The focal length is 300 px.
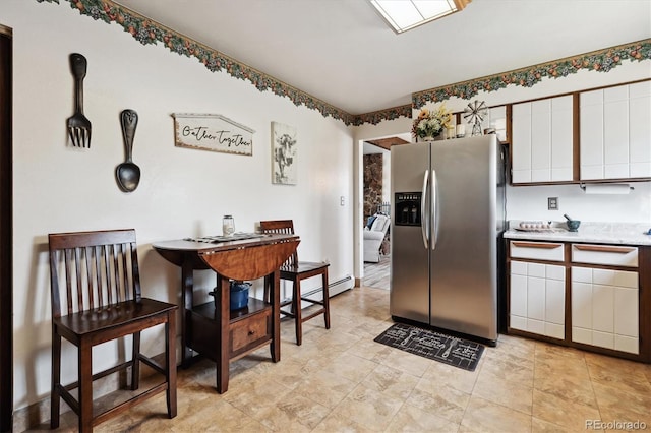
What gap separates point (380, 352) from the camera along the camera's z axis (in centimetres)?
227

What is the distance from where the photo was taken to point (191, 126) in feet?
7.09

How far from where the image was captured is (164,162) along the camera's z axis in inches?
79.8

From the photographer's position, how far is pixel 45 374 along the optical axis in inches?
60.6

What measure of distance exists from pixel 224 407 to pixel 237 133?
1.95 metres

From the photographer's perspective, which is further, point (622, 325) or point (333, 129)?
point (333, 129)

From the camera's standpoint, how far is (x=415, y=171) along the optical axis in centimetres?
265

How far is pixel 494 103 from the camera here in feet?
9.30

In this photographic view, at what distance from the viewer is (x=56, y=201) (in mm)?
1569

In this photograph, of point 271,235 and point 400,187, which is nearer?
point 271,235

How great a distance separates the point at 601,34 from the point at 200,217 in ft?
10.6

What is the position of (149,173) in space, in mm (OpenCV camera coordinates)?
(-1155, -283, 1949)

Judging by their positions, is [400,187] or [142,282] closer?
[142,282]

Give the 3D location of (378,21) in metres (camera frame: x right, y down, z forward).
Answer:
(0.35, -1.29, 1.98)

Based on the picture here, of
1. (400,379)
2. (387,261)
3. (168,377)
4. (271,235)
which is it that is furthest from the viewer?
(387,261)

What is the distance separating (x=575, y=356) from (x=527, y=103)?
2.09 meters

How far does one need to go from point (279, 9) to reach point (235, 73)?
0.80 m

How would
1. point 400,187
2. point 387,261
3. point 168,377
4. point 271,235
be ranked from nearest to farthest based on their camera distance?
point 168,377, point 271,235, point 400,187, point 387,261

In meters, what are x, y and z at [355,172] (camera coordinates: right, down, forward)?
(0.42, -0.62, 4.15)

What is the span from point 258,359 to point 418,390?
1118 mm

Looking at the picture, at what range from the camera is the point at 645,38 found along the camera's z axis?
2.23 metres

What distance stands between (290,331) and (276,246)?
3.40 ft

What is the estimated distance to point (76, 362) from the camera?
164 cm
